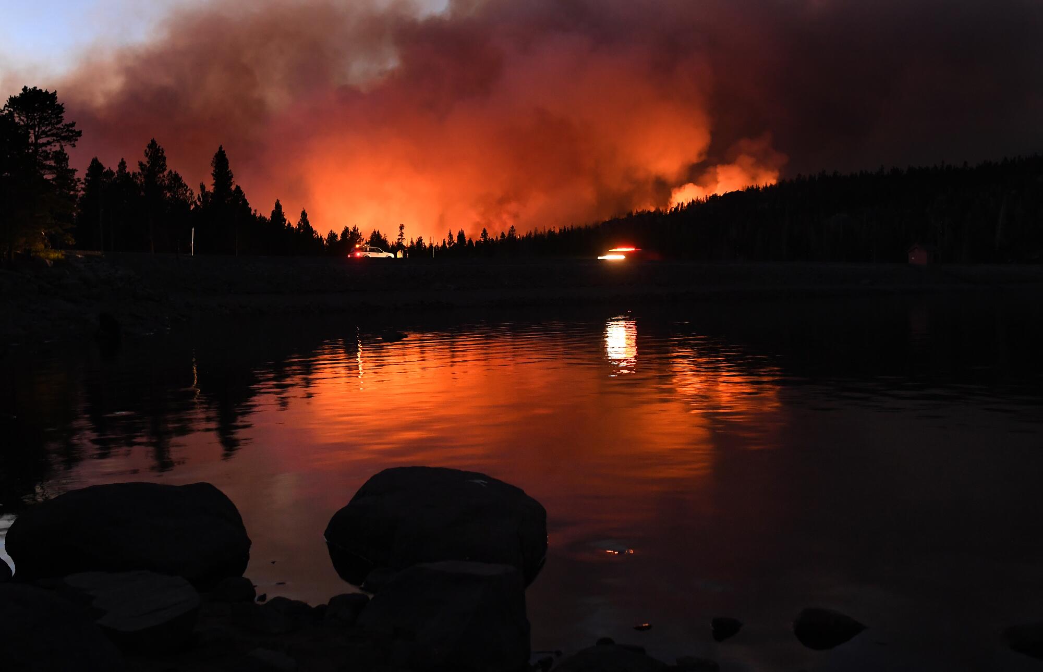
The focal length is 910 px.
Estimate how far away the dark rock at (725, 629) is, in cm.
903.9
